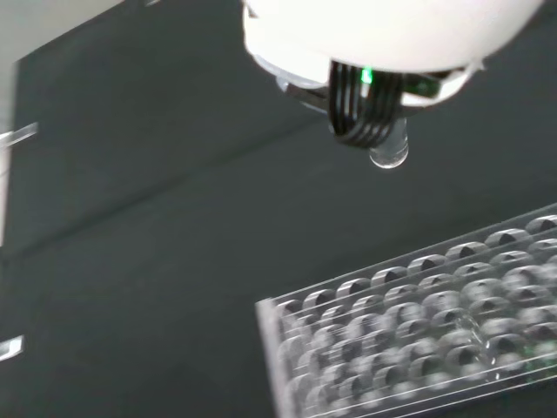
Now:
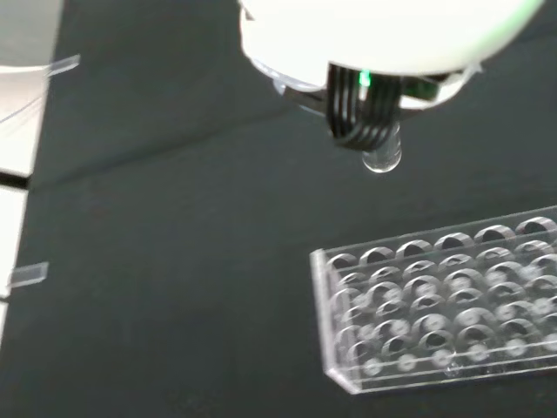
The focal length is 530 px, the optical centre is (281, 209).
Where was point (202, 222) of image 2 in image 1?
[164, 277]
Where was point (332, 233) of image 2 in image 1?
[288, 275]
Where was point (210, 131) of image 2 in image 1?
[165, 184]
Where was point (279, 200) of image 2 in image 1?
[236, 247]
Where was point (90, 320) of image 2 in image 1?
[63, 390]
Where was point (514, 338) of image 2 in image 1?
[470, 364]
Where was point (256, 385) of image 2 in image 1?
out of view
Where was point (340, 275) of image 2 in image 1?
[295, 318]
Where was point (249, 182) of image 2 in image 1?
[206, 231]
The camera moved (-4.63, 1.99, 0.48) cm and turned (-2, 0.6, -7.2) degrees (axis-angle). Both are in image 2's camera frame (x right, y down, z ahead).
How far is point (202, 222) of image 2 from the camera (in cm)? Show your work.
In image 1: (164, 277)
Lens distortion: small
With the camera's turn undone = (164, 277) rotated by (2, -0.6, 7.2) degrees = (152, 243)
Shift in x = 152 - 202 = -50 px
Pixels from centre = 152 - 281 = -129 px
Depth = (focal length * move right - pixels from centre * move ahead) / shift = (530 * (-4.63) - (-129) * 0.48) / (-50) = (-2453.9 - (-61.92)) / (-50) = -2391.98 / (-50) = 47.8 cm
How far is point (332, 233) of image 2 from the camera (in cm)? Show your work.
In image 1: (288, 275)
Lens distortion: small
With the camera's turn undone = (288, 275) rotated by (2, -0.6, 7.2) degrees = (275, 256)
Shift in x = 275 - 332 = -57 px
Pixels from centre = 275 - 281 = -6 px
Depth = (focal length * move right - pixels from centre * move ahead) / shift = (530 * (-4.63) - (-6) * 0.48) / (-57) = (-2453.9 - (-2.88)) / (-57) = -2451.02 / (-57) = 43.0 cm
